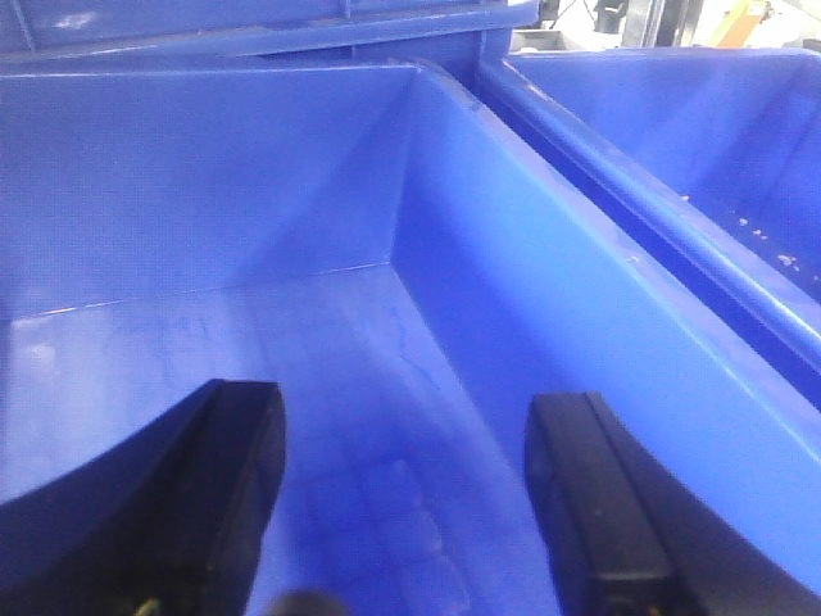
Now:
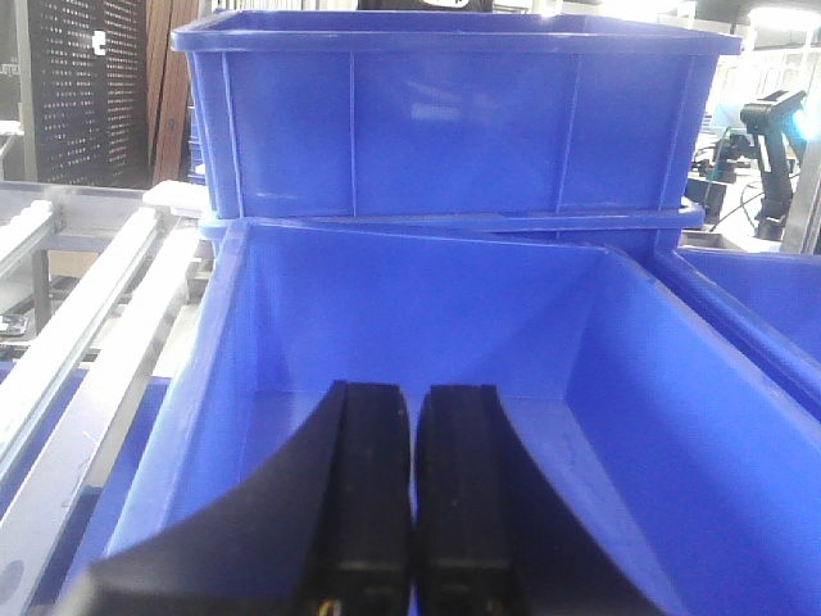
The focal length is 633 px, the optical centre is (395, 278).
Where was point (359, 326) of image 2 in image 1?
[92, 215]
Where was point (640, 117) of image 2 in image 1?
out of view
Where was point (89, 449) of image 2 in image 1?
out of view
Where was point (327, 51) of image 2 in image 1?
out of view
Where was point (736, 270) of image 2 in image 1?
[578, 75]
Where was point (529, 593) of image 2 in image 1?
on the gripper
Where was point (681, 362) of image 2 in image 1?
[515, 216]
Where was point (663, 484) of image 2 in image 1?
[503, 366]
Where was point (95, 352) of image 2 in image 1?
out of view
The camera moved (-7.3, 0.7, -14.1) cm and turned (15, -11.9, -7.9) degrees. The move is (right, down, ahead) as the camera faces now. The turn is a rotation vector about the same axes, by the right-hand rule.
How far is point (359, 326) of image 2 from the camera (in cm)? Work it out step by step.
Same point in image 1: (92, 215)
Lens distortion: small
Without the rotation = (92, 215) rotated by (-15, 11.9, 7.9) degrees = (240, 351)
Disparity in x = 240 - 359 = -119 px
Pixels from centre = 240 - 395 = -155 px
Depth = (focal length · move right - pixels from centre · move ahead) / disparity = (633 · (-7.3) - (-155) · (-14.1)) / (-119) = (-4620.9 - 2185.5) / (-119) = -6806.4 / (-119) = 57.2 cm
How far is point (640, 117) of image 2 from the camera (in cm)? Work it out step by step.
Same point in image 1: out of view, so can't triangulate
Depth by eye ≈ 56.5 cm
